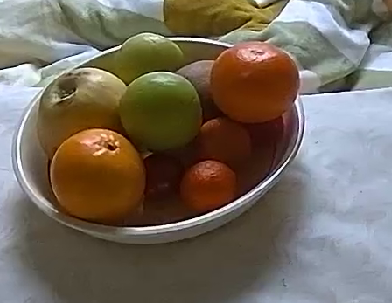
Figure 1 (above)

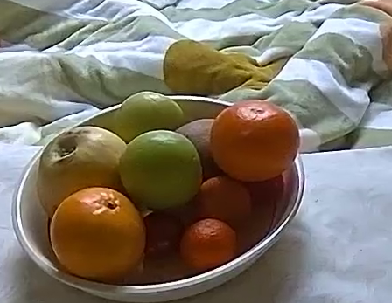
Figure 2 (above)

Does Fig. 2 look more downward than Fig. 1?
No

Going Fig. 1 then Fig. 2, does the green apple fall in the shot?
Yes

